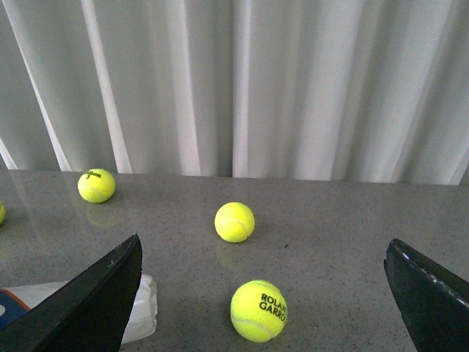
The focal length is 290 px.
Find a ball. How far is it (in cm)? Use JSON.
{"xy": [259, 311], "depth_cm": 32.9}
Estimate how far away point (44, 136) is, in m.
0.710
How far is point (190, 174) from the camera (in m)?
0.728
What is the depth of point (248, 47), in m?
0.538
